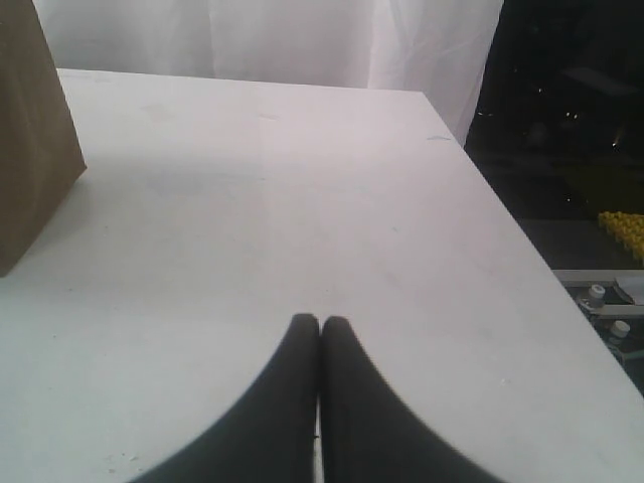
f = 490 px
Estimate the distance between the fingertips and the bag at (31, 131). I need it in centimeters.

Around 35.1 centimeters to the bag at (31, 131).

